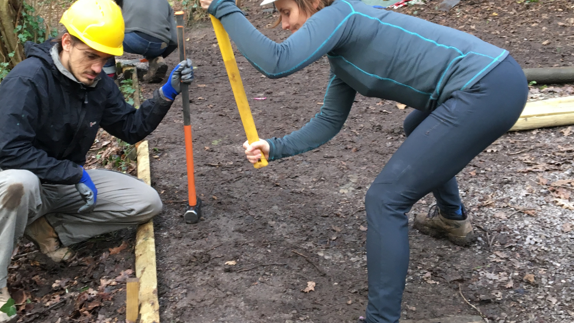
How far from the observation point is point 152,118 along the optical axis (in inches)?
130

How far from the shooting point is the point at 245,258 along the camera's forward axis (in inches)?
125

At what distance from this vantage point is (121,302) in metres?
2.87

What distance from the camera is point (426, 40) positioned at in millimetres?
2222

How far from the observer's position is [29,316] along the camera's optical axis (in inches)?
113

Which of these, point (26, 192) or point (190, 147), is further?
point (190, 147)

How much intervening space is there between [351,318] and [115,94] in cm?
197

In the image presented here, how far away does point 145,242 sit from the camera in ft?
10.4

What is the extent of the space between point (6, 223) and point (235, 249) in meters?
1.33

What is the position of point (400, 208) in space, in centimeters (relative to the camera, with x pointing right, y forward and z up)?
(47, 222, -19)

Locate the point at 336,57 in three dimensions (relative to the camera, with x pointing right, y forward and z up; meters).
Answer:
(0.21, 2.29, 0.46)

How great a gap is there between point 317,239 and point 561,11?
21.8ft

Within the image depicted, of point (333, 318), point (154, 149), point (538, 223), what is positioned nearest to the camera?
point (333, 318)

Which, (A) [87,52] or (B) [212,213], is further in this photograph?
(B) [212,213]

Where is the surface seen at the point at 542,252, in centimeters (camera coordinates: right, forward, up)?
(145, 313, -52)

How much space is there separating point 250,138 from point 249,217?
3.20 ft

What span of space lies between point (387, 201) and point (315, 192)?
175 centimetres

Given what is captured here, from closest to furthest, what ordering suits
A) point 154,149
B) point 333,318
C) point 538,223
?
point 333,318 < point 538,223 < point 154,149

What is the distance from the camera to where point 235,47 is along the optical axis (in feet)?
26.8

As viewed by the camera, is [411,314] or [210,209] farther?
[210,209]

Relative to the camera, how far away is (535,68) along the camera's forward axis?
579cm

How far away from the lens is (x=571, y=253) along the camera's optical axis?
309 cm

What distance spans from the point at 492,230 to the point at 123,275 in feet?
7.53
